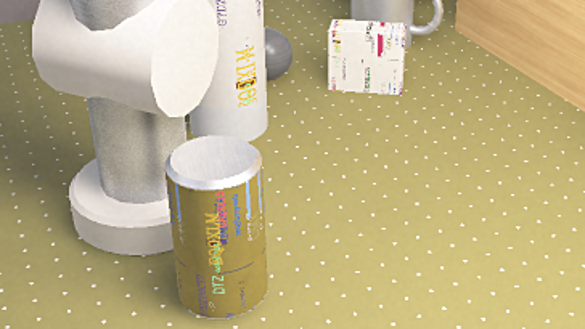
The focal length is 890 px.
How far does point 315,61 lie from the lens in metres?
1.008

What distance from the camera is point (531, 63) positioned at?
0.960 metres

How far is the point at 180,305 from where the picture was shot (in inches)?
26.53

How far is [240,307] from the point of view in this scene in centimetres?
65.3

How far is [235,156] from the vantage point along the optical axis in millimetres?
618

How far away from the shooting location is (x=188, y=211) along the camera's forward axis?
0.606m

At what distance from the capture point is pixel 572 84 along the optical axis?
90.7cm

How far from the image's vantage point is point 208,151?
624 mm

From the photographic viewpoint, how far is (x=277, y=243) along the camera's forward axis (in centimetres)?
73.3
